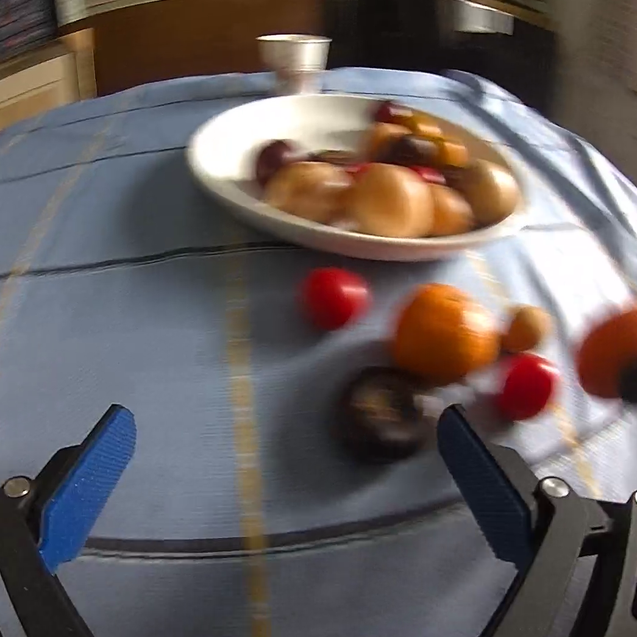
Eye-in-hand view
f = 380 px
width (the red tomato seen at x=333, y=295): 3 cm
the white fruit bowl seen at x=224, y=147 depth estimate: 28 cm
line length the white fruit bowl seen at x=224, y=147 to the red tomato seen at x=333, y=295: 17 cm
